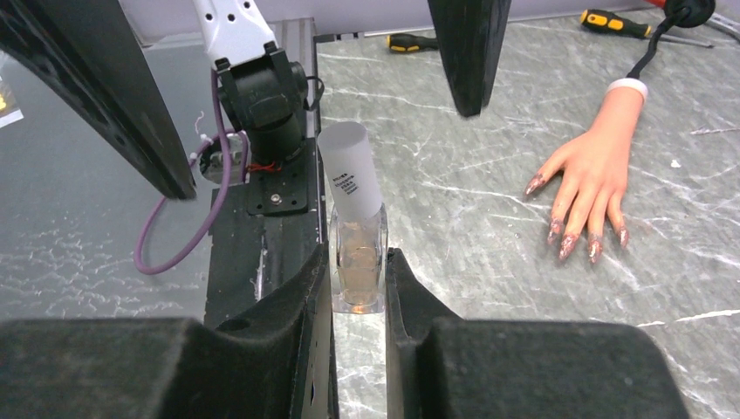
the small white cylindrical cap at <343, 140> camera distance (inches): 4.4
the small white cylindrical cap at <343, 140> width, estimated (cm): 1.5
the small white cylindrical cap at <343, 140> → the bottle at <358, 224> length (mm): 29
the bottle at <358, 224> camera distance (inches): 4.9
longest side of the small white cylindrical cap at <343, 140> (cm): 3.2
